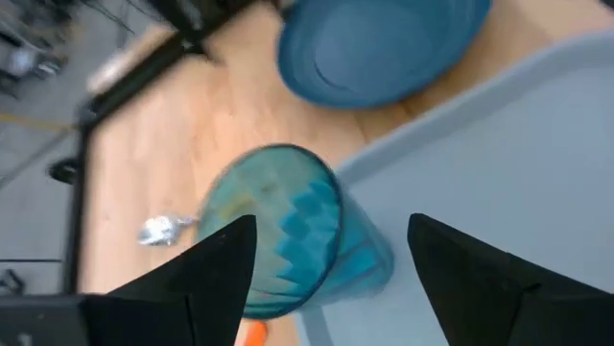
how far forward along the gripper's axis is the tray at (497, 166) relative to the finger tips
(a) 144 millimetres (b) 239 millimetres (c) 395 millimetres
Answer: (a)
How far should the hand move laterally to line up with the tray at (497, 166)?
(a) 143 millimetres to the left (b) 143 millimetres to the right
Answer: (b)
